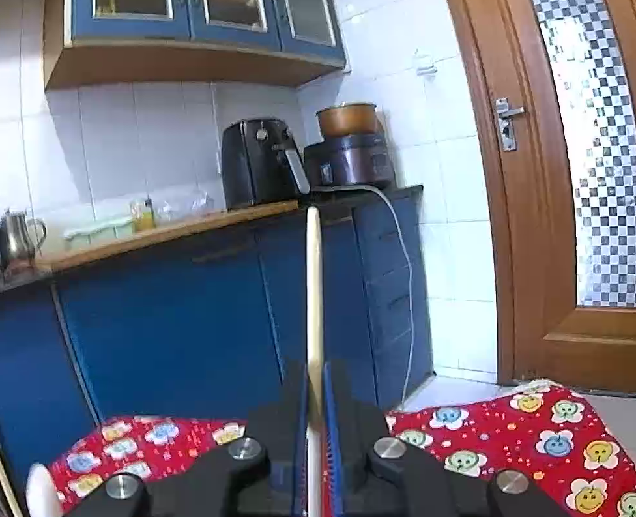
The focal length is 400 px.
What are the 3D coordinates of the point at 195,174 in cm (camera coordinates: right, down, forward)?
(-43.3, -29.9, 134.7)

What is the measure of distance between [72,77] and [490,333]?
166.8cm

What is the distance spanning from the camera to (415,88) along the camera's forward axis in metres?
1.364

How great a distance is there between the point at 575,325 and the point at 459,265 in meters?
0.494

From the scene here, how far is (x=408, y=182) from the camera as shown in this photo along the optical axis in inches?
58.43

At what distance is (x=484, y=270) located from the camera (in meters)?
1.365

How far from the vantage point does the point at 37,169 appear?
0.946 meters

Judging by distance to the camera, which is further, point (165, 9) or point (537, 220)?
point (537, 220)

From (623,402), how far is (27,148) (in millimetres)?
2084

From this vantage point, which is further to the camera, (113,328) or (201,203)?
(201,203)

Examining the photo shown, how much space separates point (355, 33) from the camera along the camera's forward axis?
1.453 m

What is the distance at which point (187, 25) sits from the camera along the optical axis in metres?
0.973

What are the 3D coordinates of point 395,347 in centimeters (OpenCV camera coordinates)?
(27.8, 31.6, 138.1)

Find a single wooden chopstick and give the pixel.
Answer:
(314, 313)

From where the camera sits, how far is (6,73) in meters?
0.837

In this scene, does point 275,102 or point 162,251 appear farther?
point 275,102

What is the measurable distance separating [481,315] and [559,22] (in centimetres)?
109.6

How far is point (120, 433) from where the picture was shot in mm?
416
